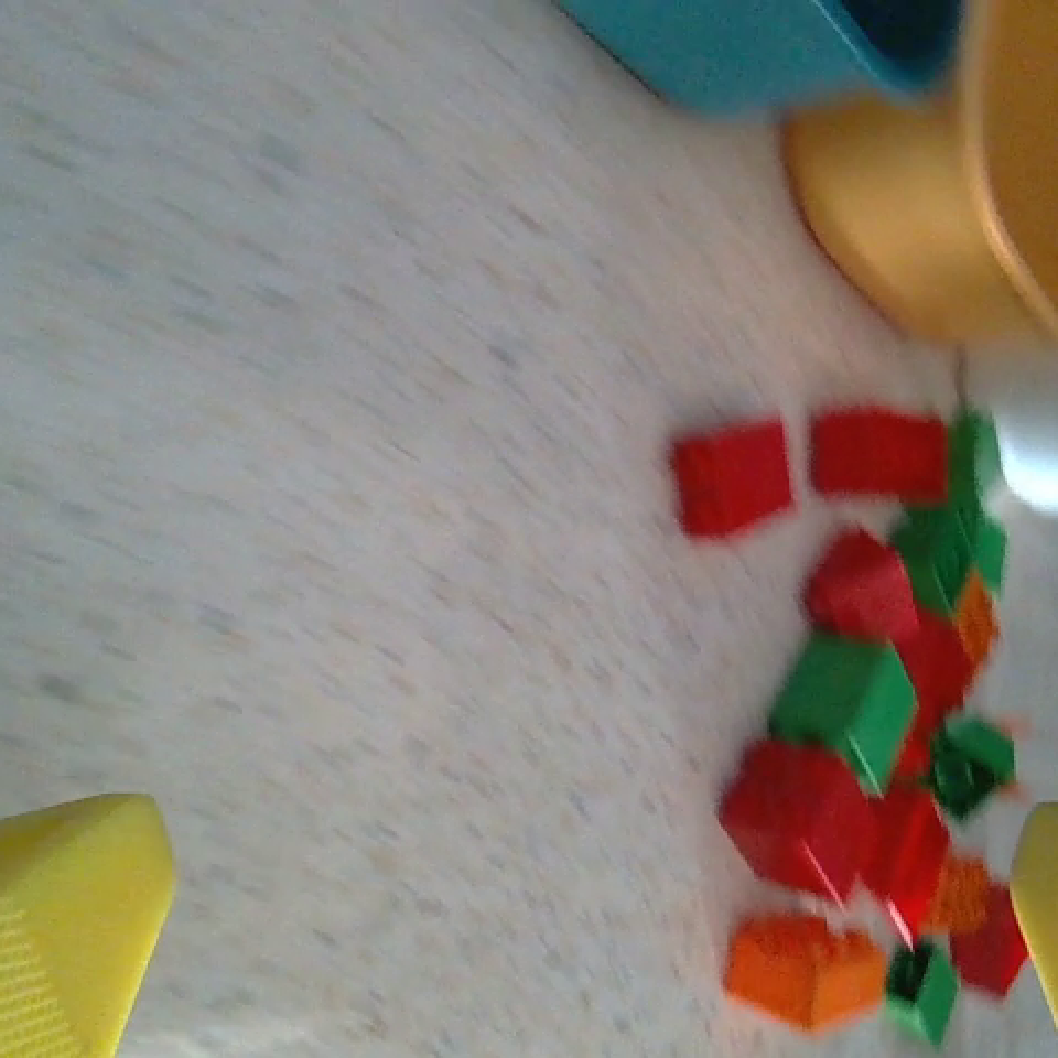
### What's the green lego seen at [849, 695]'s width? A rough figure will do.
4 cm

### Can you tell how far the red lego seen at [732, 472] is from the camera? A rough figure will do.
25 cm

### Need depth of the orange lego seen at [805, 975] from the camera. A rough figure will do.
26 cm

### What's the z-distance of the green lego seen at [849, 695] from the camera? A rough figure will do.
28 cm

